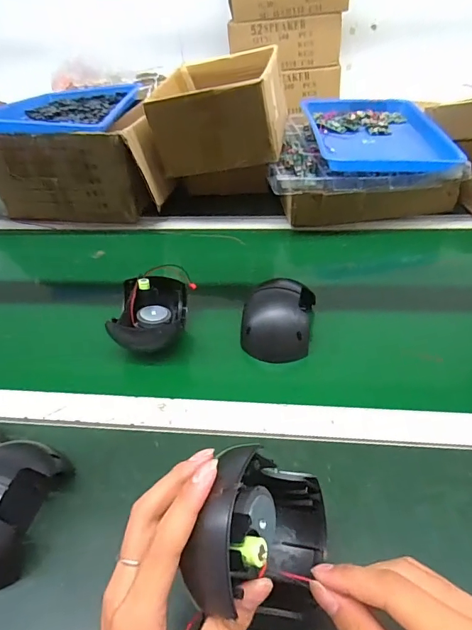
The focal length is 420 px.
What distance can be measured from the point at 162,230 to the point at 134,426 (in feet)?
1.616

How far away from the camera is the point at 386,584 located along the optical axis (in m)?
0.226

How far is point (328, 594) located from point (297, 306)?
0.332 meters

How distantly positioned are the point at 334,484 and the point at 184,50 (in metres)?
2.247

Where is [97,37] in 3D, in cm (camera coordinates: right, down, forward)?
(-63.1, -126.2, 190.7)

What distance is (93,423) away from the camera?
1.540 ft

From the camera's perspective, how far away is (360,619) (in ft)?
0.760

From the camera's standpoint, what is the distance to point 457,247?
81.9cm

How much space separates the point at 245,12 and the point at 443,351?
5.324ft

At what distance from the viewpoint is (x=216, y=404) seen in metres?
0.484

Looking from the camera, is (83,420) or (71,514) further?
(83,420)

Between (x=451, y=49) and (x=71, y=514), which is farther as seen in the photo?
(x=451, y=49)

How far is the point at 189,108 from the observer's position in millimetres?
715

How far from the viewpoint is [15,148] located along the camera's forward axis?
2.560ft

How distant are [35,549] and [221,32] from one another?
2.303 metres

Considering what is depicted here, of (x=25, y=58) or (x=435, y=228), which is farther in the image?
(x=25, y=58)

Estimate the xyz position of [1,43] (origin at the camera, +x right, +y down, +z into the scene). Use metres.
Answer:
(-0.950, -1.101, 1.696)

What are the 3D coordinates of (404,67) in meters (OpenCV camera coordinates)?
(0.786, -1.155, 1.958)

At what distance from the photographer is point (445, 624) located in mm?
203

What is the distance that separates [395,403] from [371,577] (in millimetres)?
781

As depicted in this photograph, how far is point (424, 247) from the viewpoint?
83.1 centimetres

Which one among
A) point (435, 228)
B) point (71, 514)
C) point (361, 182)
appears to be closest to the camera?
point (71, 514)

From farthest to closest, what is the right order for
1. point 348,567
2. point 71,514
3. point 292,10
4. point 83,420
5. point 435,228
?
point 292,10
point 435,228
point 83,420
point 71,514
point 348,567
